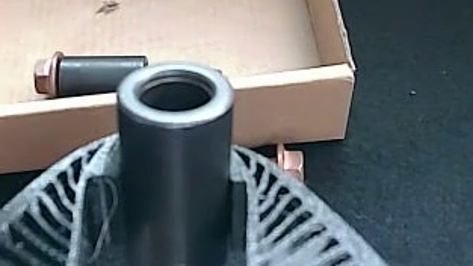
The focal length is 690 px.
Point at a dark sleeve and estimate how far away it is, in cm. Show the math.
Location: (176, 162)
Edges: (121, 176), (228, 176)
Size in pixels = 228 - 121 = 107 px
Physical size ≈ 1.8 cm
Depth = focal length × physical size / size in pixels = 690 × 1.8 / 107 = 11.6 cm
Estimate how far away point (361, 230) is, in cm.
24.8
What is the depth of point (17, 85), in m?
0.293
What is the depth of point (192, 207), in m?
0.115
